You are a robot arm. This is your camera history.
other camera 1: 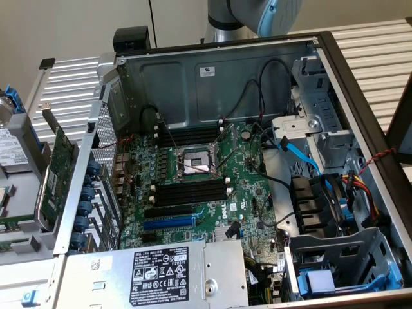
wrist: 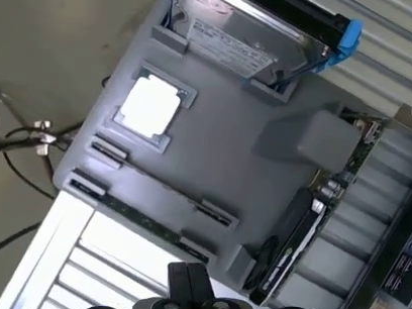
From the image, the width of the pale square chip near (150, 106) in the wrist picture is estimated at 0.04 m.
